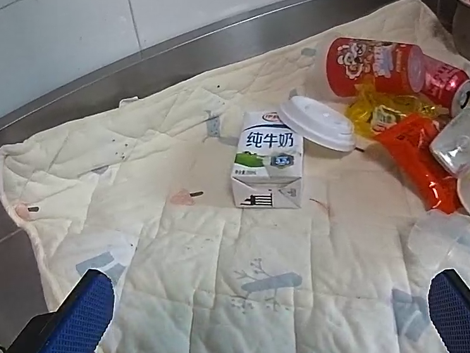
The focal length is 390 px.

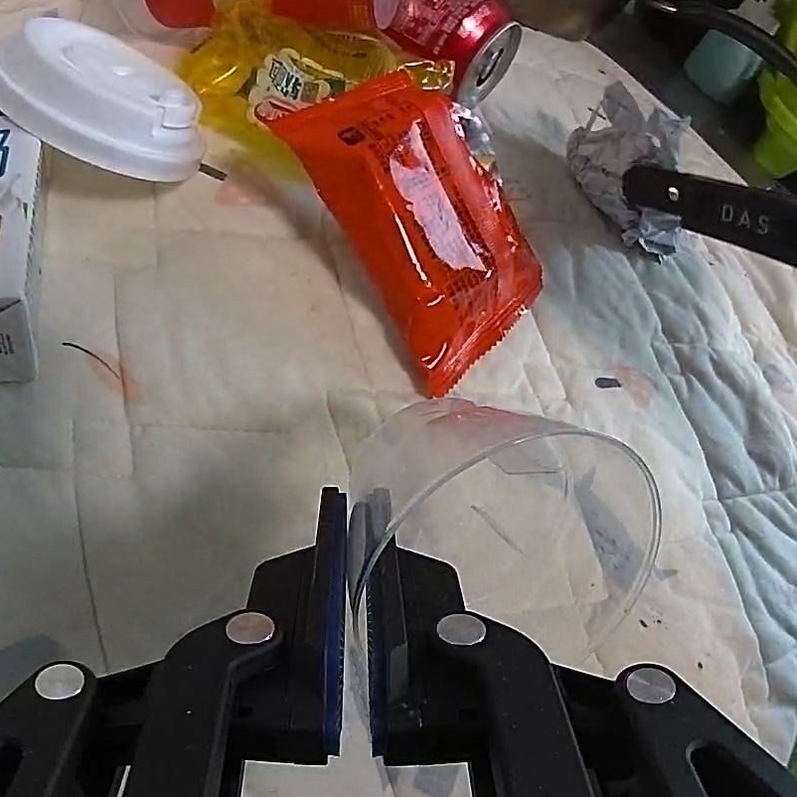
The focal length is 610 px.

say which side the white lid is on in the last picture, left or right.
Left
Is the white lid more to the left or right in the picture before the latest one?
Right
